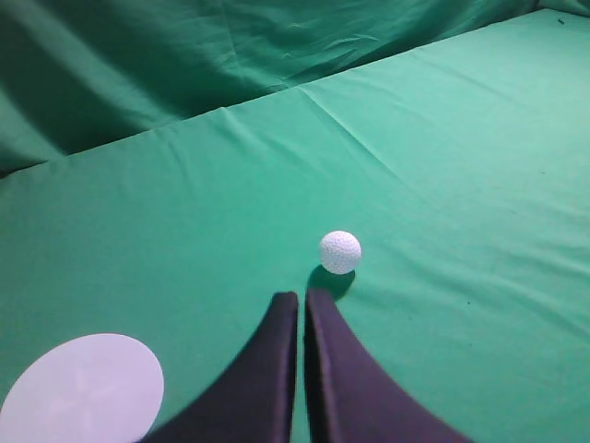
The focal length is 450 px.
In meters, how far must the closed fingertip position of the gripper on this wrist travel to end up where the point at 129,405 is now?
0.291

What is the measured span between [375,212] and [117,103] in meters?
0.427

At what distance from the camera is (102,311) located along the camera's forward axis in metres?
0.430

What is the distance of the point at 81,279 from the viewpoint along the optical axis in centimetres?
46.5

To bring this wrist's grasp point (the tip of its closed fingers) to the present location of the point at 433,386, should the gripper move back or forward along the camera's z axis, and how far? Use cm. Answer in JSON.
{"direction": "forward", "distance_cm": 22.0}

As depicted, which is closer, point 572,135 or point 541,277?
point 541,277

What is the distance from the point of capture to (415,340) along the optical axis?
0.371m

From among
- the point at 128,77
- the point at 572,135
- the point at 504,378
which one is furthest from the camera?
the point at 128,77

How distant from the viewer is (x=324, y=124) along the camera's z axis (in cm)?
65.1

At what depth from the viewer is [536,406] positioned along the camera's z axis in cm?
32.1

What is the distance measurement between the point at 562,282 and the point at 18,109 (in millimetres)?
677

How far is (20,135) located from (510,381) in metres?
0.652

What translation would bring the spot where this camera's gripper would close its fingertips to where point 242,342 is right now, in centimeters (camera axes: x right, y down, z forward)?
(-4.7, 8.5, 26.7)

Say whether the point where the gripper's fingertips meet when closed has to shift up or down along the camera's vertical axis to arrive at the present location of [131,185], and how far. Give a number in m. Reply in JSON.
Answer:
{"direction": "up", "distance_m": 0.059}

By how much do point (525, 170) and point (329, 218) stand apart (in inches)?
9.17

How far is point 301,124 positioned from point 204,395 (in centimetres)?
60.5

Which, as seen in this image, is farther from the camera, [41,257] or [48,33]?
[48,33]

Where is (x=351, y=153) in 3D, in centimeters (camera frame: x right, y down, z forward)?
(7.3, -6.8, 58.6)

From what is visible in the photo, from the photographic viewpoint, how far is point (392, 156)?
571mm

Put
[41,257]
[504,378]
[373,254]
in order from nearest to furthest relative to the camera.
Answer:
[504,378]
[373,254]
[41,257]

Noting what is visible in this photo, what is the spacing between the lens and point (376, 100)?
68.8 cm

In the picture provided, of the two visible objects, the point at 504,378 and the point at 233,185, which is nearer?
the point at 504,378

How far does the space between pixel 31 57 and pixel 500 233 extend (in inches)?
23.79

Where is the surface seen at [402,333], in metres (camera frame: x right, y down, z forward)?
(0.089, 0.105, 0.377)

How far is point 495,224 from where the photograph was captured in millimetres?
461

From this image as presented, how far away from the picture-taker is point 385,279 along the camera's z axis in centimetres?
42.1

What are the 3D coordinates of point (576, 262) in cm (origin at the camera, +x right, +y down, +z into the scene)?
(25.4, 5.1, 41.4)
